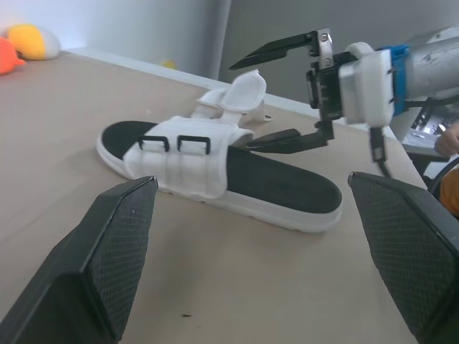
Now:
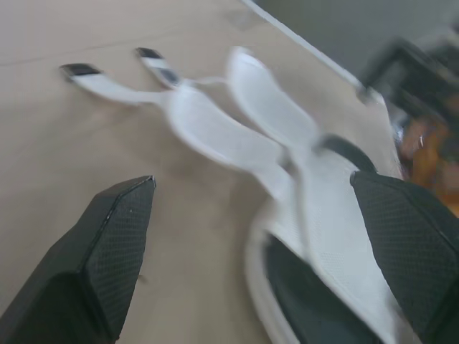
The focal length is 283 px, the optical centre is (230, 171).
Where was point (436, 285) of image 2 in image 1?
on the gripper
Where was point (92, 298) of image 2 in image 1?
on the gripper
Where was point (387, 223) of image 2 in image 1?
on the gripper
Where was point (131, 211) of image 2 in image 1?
on the gripper
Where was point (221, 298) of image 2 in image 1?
out of view
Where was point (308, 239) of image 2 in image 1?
out of view
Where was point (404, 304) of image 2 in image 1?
on the gripper
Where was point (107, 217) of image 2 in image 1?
on the gripper
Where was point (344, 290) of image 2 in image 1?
out of view
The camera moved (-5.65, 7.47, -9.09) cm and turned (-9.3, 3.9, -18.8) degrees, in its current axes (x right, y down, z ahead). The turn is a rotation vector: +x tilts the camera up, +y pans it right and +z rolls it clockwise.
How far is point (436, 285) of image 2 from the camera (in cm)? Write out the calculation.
Same point in image 1: it moves with the camera, so can't triangulate
Estimated depth: about 6.0 cm
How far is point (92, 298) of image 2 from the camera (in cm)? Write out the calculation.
Same point in image 1: it moves with the camera, so can't triangulate
Estimated depth: about 5.7 cm
